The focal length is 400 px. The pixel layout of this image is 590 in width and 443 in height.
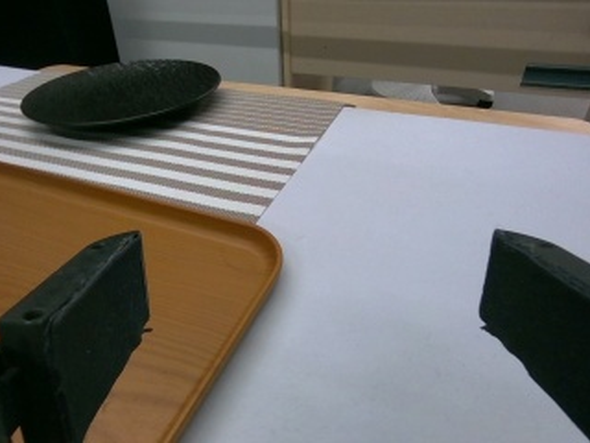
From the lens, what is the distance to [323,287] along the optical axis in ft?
0.708

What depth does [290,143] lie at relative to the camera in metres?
0.357

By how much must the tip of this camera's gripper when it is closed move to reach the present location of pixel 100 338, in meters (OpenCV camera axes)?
(-0.039, 0.015, -0.042)

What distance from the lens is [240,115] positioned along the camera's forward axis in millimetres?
411

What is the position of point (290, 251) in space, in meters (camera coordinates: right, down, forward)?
(-0.003, 0.018, 0.239)

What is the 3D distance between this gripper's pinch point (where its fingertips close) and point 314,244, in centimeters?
13.3

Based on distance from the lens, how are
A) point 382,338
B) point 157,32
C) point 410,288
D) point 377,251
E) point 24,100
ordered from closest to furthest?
point 382,338
point 410,288
point 377,251
point 24,100
point 157,32

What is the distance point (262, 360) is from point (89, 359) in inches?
4.77

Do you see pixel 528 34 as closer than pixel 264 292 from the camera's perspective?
No

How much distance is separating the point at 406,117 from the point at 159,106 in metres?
0.252

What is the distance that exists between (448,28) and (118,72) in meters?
1.112

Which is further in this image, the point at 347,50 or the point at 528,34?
the point at 347,50

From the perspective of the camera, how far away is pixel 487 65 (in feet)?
4.169

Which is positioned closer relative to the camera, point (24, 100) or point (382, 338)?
point (382, 338)

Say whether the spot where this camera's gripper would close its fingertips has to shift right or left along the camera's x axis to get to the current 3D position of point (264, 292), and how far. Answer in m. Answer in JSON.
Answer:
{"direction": "left", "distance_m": 0.019}

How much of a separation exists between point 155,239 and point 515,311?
0.208m

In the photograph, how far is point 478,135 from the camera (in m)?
0.361

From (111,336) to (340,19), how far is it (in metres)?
1.467

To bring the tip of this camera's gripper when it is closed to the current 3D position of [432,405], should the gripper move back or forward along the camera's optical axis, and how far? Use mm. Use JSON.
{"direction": "forward", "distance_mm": 50}

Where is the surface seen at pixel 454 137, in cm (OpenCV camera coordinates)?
(14.1, -7.4, 35.9)

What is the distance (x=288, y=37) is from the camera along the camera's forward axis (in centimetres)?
144.5

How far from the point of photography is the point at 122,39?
1.612m

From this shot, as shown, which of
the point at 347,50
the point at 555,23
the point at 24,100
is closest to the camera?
the point at 24,100

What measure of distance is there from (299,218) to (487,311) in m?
0.175

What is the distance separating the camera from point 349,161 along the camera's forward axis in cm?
32.8

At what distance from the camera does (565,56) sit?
1.178 meters

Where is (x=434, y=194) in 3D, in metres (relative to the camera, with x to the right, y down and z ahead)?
(0.098, -0.019, 0.286)
